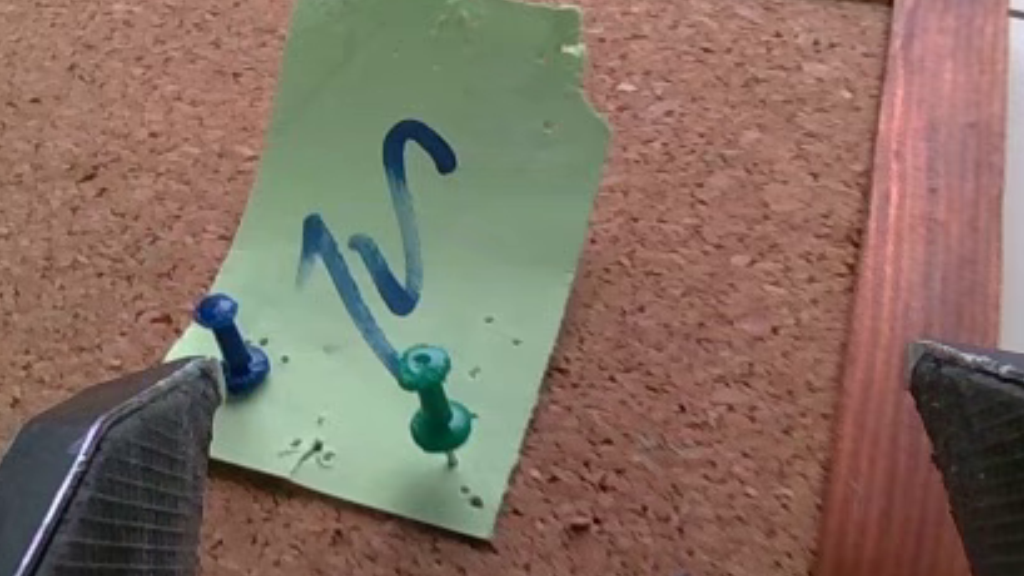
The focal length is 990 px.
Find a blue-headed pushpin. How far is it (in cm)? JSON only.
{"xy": [216, 311], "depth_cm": 12.2}
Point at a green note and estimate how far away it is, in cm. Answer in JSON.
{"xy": [431, 106], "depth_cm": 14.5}
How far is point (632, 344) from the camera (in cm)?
13.0
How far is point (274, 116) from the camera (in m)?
0.15
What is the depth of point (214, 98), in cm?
16.6
